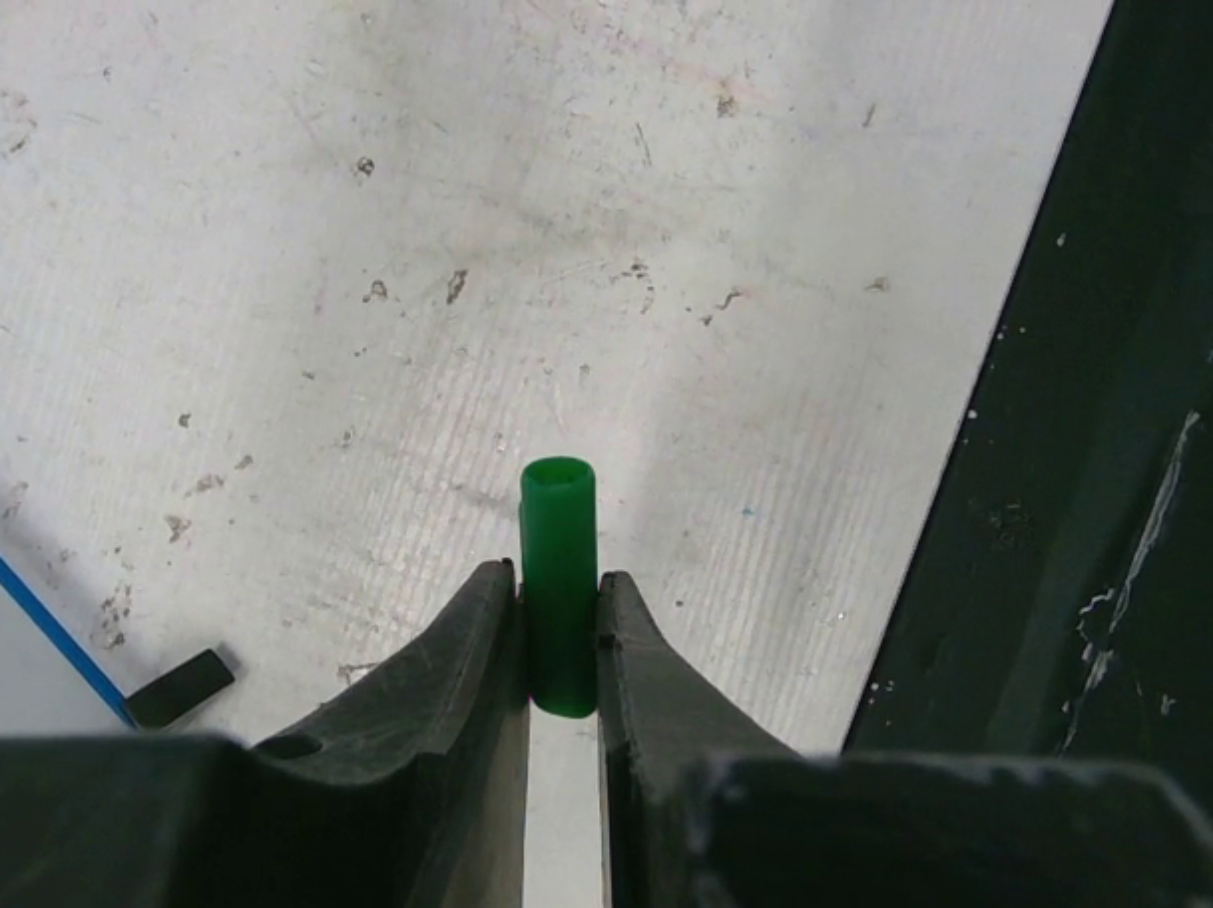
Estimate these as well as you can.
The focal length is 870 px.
### Ignore everything else; how wide is the green-capped marker? Give it in meters. Round it.
0.01 m

### Camera distance of the green-capped marker? Give it in meters. Round it.
0.12 m

### i need the depth for the blue strip
Give it in meters. Round it.
0.24 m

